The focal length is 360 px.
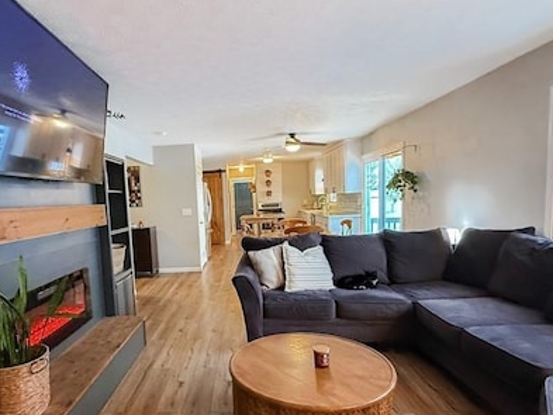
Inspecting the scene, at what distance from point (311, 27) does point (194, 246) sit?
481 centimetres

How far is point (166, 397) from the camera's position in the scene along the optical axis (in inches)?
87.9

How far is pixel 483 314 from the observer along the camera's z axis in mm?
2592

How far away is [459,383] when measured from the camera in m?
2.56

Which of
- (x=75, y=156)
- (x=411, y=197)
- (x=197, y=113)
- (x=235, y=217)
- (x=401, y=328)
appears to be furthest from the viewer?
(x=235, y=217)

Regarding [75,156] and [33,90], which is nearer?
[33,90]

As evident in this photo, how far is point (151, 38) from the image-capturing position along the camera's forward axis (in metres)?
2.35

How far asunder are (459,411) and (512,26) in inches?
100

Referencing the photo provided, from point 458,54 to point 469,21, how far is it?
0.65 meters

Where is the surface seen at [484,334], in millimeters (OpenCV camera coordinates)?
(1140, 730, 2212)

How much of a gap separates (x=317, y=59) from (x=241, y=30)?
84cm

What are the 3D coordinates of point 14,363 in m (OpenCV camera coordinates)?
(-1.23, 0.74, 1.47)

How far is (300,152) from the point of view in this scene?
9.48m

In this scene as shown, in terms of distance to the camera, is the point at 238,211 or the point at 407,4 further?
the point at 238,211

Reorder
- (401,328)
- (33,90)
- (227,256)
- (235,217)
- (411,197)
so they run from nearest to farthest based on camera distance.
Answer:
(33,90)
(401,328)
(411,197)
(227,256)
(235,217)

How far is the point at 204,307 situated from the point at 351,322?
6.59 ft

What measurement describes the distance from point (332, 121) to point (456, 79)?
1808 mm

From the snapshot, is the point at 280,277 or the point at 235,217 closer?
the point at 280,277

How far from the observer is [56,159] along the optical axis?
2.10 meters

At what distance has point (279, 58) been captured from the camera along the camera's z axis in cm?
294

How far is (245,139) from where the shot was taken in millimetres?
6546

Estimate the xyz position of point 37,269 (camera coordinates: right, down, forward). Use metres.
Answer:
(-1.58, 0.41, 2.13)

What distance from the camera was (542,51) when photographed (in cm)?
342
